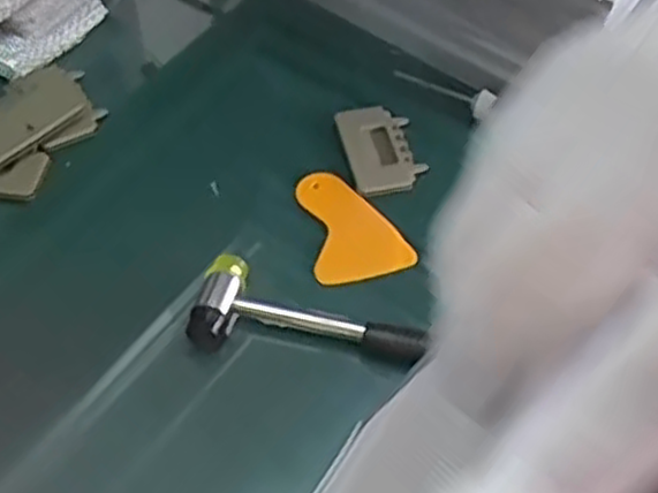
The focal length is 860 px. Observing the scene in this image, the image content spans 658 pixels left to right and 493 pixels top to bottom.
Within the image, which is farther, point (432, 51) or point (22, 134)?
point (432, 51)

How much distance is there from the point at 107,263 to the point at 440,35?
0.530 m

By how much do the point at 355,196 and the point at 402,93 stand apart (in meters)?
0.167

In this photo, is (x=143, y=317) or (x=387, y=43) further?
(x=143, y=317)

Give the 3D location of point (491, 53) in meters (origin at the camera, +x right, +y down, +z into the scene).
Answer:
(0.130, -0.155, 0.689)

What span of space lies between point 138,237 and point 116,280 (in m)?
0.065

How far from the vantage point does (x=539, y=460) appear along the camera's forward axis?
139mm

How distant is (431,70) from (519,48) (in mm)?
93

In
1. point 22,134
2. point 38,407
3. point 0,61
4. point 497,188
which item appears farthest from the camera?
point 38,407

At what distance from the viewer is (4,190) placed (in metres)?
0.634

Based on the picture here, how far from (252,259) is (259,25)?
13.93 inches

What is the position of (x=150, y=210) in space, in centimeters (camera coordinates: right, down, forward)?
(-20.8, -4.2, 101.7)

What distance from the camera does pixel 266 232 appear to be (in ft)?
3.364

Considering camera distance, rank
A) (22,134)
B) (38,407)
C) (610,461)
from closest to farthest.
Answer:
(610,461)
(22,134)
(38,407)

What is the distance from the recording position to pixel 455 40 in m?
0.704

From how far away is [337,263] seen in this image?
0.596 metres

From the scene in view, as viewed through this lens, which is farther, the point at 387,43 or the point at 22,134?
the point at 387,43

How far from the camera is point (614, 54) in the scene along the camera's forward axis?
174 mm

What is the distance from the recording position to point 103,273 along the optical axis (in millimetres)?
1057

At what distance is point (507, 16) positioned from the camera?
65.6 cm

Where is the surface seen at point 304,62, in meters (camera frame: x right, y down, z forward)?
(-0.023, -0.174, 0.820)

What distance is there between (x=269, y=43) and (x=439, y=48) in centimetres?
18.7

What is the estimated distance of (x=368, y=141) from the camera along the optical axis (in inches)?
26.51
